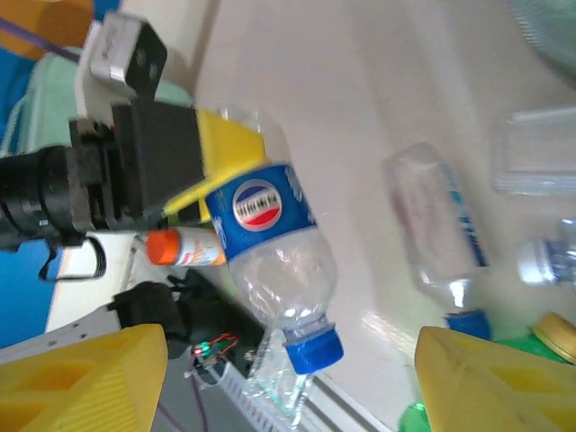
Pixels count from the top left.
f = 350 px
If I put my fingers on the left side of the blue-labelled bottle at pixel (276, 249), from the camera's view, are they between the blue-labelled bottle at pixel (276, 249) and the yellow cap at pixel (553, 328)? no
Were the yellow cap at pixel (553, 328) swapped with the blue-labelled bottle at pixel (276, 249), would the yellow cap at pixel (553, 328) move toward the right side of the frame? no
